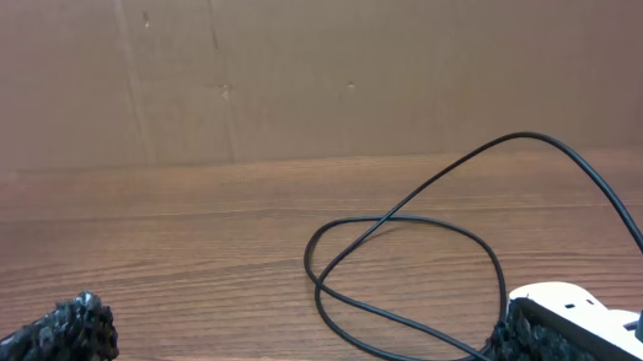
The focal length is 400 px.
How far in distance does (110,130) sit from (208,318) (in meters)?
0.432

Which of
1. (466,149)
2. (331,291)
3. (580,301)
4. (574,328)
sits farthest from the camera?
(466,149)

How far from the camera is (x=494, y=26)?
544 millimetres

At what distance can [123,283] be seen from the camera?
0.394 meters

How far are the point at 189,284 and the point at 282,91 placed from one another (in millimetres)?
324

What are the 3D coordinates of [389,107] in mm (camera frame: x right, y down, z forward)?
(101, -110, 600)

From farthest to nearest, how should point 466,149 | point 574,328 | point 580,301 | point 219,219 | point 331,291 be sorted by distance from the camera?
point 466,149, point 219,219, point 331,291, point 580,301, point 574,328

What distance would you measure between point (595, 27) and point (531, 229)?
1.041 ft

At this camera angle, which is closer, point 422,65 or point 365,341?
point 365,341

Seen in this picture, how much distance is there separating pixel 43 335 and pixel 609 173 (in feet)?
2.061

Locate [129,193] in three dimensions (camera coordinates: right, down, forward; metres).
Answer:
(-0.278, 0.019, 0.569)

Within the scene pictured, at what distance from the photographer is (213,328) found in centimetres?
33.5

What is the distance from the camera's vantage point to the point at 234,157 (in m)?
0.647

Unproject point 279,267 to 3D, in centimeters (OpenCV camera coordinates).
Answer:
(-4.2, 8.6, 40.0)

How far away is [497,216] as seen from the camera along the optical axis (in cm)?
45.7

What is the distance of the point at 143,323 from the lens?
1.128 ft

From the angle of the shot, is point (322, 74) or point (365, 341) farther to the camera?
point (322, 74)

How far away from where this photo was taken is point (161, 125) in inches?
24.81

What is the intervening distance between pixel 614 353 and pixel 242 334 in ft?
0.983

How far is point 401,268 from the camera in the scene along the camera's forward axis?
0.387m

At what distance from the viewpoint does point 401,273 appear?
0.382m

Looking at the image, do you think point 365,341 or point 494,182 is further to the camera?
point 494,182

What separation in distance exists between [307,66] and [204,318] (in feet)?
1.243
